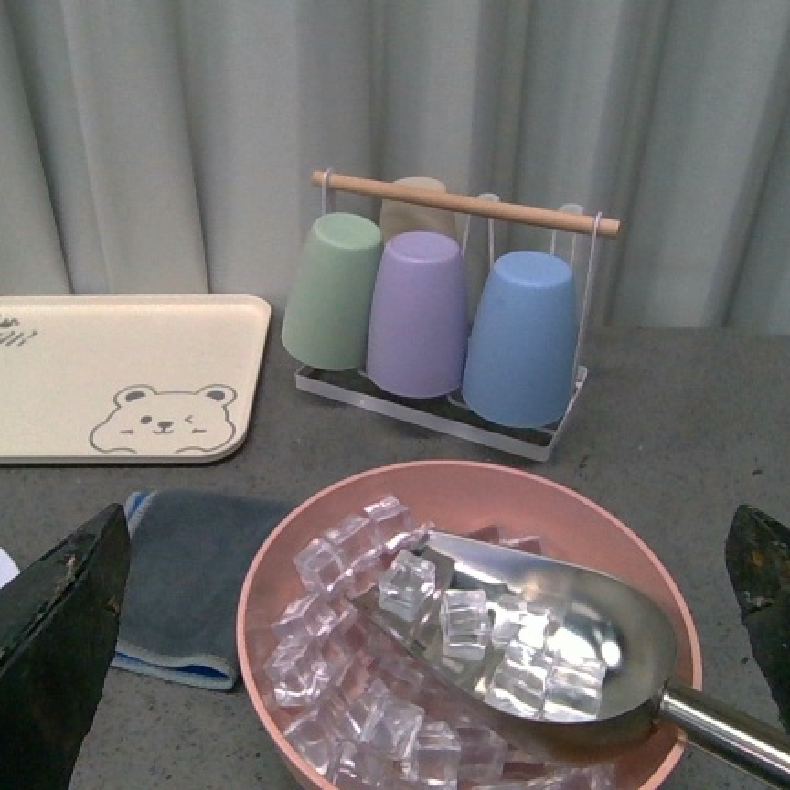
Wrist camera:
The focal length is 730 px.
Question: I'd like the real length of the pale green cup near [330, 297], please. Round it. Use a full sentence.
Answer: Judging from the image, the pale green cup near [330, 297] is about 0.12 m long.

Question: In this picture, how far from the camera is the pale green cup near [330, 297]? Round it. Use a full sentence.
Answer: From where the picture was taken, the pale green cup near [330, 297] is about 0.55 m away.

